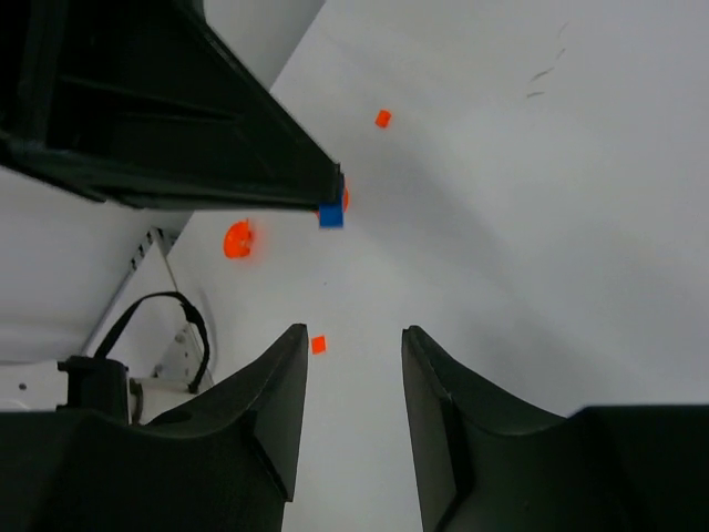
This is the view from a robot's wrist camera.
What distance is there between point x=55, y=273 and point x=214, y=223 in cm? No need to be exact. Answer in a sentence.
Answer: My estimate is 33 cm.
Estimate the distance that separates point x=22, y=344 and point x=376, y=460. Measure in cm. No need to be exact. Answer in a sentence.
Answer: They're about 76 cm apart.
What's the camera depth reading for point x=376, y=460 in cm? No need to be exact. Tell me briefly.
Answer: 37 cm.
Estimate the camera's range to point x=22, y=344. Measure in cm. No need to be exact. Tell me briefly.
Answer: Somewhere near 79 cm.
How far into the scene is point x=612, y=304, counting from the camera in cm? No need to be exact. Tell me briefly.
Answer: About 29 cm.
